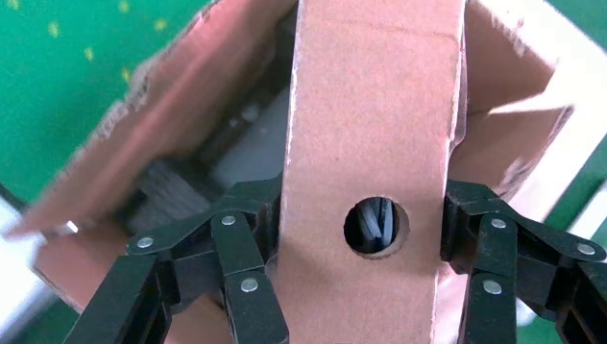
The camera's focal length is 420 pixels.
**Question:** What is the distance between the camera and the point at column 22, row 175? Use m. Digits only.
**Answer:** 0.564

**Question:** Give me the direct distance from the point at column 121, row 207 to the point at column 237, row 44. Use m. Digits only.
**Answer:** 0.233

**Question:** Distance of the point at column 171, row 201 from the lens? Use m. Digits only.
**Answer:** 0.481

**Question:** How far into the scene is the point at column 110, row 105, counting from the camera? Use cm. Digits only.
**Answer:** 55.8

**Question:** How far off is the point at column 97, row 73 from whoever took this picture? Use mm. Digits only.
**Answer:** 553

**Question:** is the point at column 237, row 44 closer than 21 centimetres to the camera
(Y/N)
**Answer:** N

